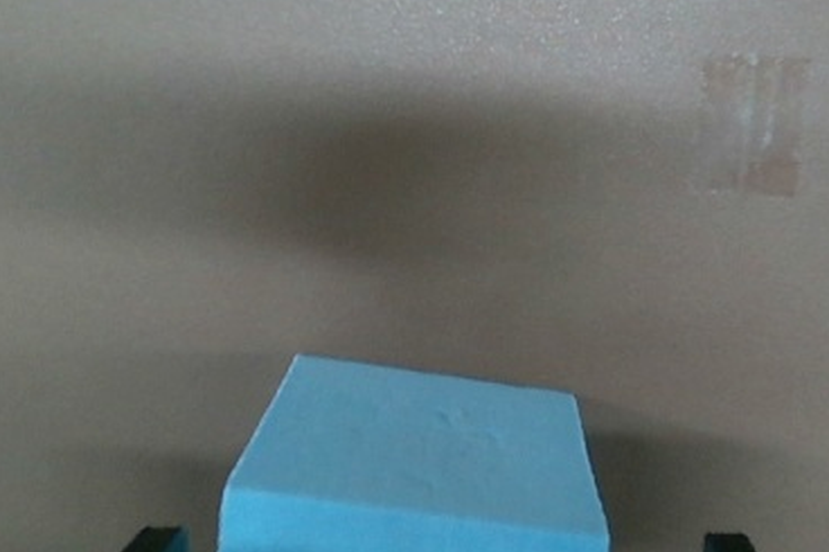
What about the blue block near (415, 550), within 2 inches of the jaw tips? yes
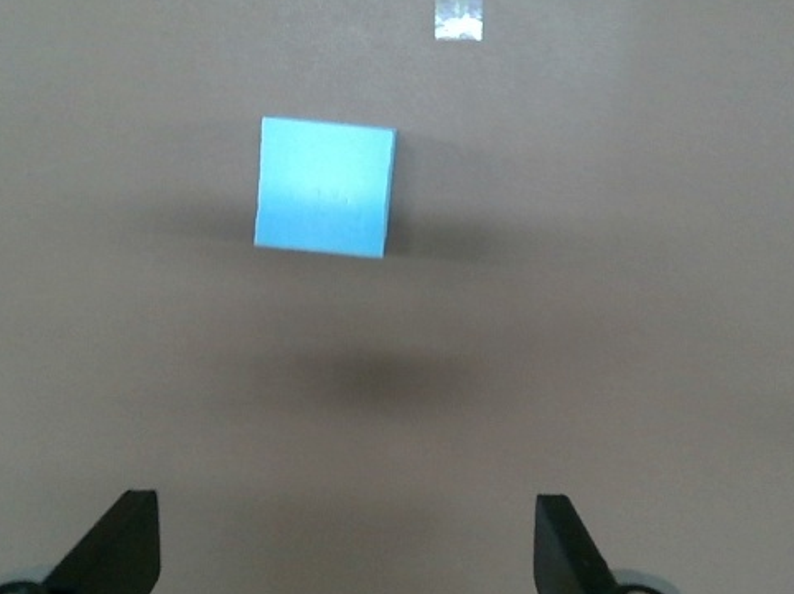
What about the blue cube near (325, 186), within 3 inches of the jaw tips? no
